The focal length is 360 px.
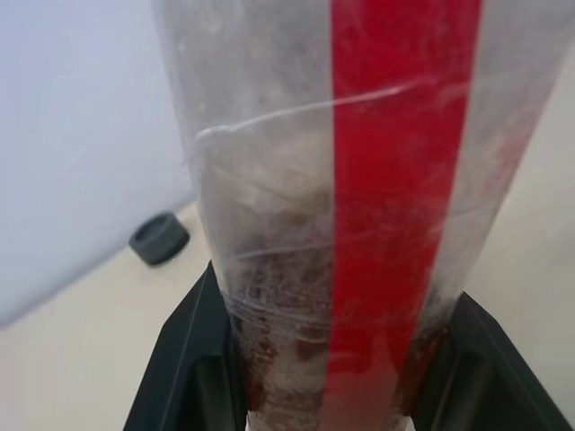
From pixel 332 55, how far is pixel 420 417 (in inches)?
2.67

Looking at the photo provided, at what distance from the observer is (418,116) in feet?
0.175

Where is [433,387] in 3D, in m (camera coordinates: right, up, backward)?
(0.027, -0.032, -0.066)

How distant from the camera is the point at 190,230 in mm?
443

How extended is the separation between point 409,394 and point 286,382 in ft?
0.080

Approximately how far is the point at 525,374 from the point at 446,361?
0.043 ft

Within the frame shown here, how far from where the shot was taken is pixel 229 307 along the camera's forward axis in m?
0.062

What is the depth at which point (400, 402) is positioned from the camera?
2.57 inches

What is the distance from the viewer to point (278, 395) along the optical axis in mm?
62

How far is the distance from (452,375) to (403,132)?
0.044 m

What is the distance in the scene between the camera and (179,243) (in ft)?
1.346

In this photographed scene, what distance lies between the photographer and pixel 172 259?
16.03 inches

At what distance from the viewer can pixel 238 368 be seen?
0.064 m

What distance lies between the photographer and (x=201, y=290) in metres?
0.070

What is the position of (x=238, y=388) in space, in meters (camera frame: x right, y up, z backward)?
(-0.009, -0.031, -0.065)

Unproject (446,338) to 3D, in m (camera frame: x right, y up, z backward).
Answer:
(0.028, -0.022, -0.063)

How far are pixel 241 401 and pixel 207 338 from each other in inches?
0.66
